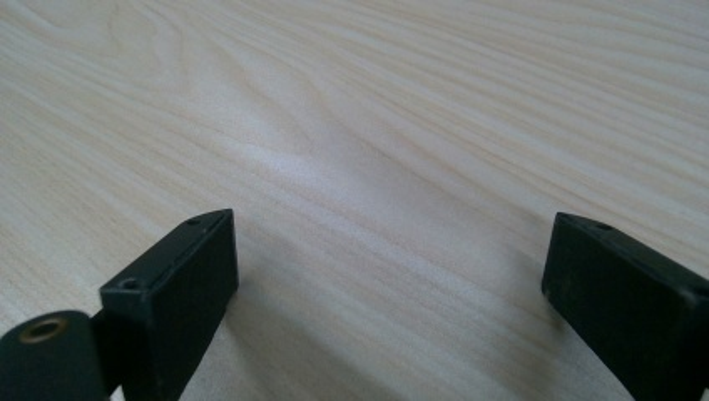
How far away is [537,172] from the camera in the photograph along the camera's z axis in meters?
0.118

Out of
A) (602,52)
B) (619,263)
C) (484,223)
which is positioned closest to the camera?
(619,263)

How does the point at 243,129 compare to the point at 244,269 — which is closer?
the point at 244,269

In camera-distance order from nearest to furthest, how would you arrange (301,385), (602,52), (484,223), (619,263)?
(619,263)
(301,385)
(484,223)
(602,52)

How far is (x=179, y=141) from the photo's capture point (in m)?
0.124

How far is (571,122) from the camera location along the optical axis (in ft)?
0.419

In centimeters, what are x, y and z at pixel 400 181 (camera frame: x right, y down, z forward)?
(1.5, -0.6, 11.6)

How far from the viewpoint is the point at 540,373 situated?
3.53 inches

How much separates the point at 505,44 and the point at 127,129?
148 millimetres

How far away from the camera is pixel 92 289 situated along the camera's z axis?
100 millimetres

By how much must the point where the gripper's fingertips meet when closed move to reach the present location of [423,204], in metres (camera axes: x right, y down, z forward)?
(0.013, -0.005, 0.000)

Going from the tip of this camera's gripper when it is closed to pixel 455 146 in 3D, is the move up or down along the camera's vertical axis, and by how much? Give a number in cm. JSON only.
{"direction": "up", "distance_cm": 2.5}

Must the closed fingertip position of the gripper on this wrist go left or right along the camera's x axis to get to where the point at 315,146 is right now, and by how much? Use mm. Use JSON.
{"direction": "left", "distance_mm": 22}

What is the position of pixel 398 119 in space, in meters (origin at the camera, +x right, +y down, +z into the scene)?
(0.016, -0.029, 0.129)

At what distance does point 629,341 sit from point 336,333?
0.062 meters

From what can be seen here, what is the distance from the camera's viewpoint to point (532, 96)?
0.134m

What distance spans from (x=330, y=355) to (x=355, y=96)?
89mm

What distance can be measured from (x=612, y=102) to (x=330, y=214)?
0.367 ft

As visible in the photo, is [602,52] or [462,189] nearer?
[462,189]

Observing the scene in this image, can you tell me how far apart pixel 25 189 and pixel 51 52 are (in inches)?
2.59

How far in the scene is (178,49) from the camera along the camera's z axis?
14.6 centimetres

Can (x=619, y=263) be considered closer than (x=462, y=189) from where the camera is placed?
Yes

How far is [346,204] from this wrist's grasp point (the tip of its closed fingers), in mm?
12

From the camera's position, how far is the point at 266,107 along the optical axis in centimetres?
13.1

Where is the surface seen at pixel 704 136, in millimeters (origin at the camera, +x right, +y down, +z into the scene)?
(121, -22, 124)

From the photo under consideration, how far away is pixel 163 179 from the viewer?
117 mm
